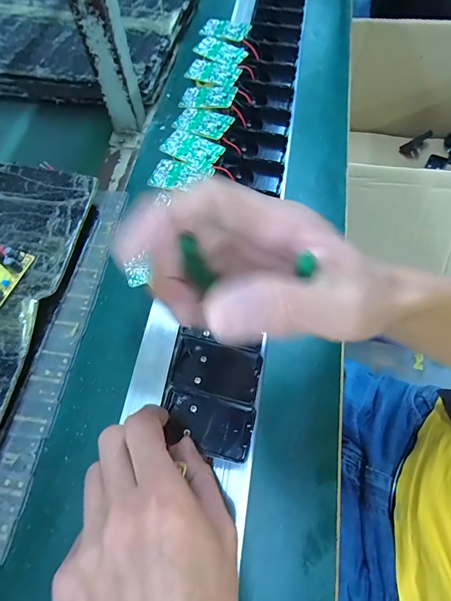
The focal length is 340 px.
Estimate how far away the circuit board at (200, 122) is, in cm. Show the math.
Opposite edges: (178, 116), (228, 129)
Physical span ≈ 5.7 cm
Span in pixels = sqrt((228 - 178)^2 + (129 - 116)^2) = 52 px
Depth = focal length * physical span / span in pixels = 340 * 5.7 / 52 = 37.3 cm
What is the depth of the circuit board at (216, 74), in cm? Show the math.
Opposite edges: (187, 69), (238, 78)
Physical span ≈ 6.3 cm
Span in pixels = sqrt((238 - 187)^2 + (78 - 69)^2) = 52 px
Depth = focal length * physical span / span in pixels = 340 * 6.3 / 52 = 41.2 cm
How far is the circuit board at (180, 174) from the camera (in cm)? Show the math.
Opposite edges: (157, 165), (212, 174)
Physical span ≈ 5.8 cm
Span in pixels = sqrt((212 - 157)^2 + (174 - 165)^2) = 56 px
Depth = focal length * physical span / span in pixels = 340 * 5.8 / 56 = 35.2 cm
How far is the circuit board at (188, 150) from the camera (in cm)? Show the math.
Opposite edges: (166, 139), (218, 159)
Physical span ≈ 6.0 cm
Span in pixels = sqrt((218 - 166)^2 + (159 - 139)^2) = 56 px
Depth = focal length * physical span / span in pixels = 340 * 6.0 / 56 = 36.4 cm
